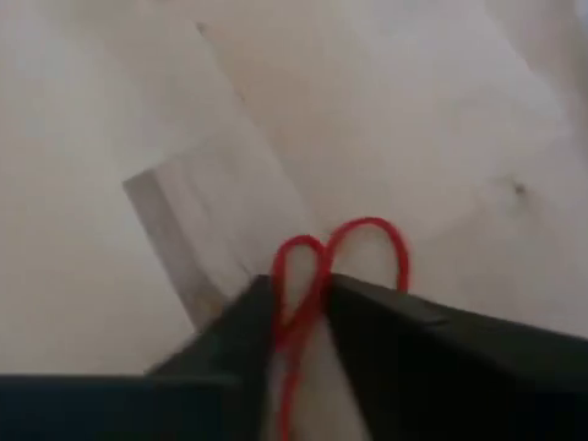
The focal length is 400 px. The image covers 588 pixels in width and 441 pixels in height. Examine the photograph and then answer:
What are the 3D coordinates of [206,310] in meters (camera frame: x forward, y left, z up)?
(0.083, 0.019, -0.019)

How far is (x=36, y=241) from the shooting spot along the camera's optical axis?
0.080 meters

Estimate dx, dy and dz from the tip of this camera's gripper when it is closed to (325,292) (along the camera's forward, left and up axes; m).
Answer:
(-0.022, -0.005, 0.003)

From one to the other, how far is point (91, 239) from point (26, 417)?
5.3cm

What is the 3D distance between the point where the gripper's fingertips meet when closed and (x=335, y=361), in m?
0.030

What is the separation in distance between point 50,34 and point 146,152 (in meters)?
0.037

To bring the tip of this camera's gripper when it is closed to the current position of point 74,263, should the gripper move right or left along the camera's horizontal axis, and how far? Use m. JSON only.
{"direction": "left", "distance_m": 0.048}

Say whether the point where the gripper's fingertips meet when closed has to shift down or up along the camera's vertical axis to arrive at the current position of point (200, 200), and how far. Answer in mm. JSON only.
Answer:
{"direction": "up", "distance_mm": 24}

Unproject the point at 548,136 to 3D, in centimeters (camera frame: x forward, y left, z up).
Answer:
(9.9, -6.0, 2.0)

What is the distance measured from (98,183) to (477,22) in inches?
3.88

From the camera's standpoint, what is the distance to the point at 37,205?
8.1cm

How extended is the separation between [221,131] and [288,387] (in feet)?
0.187

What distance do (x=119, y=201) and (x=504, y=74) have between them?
0.314ft

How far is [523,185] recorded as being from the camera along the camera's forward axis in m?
0.096

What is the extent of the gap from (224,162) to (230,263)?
23mm

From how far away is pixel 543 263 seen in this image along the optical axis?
94 millimetres

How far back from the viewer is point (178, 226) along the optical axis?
0.084 m

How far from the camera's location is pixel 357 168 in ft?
0.301

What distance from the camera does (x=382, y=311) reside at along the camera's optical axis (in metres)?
0.068

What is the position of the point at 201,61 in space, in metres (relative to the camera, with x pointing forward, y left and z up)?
(0.091, 0.022, 0.037)

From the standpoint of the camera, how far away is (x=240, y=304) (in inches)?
3.16

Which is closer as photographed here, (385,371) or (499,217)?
(385,371)

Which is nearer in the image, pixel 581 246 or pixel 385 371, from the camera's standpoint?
pixel 385 371

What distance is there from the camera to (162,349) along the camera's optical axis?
0.263 ft
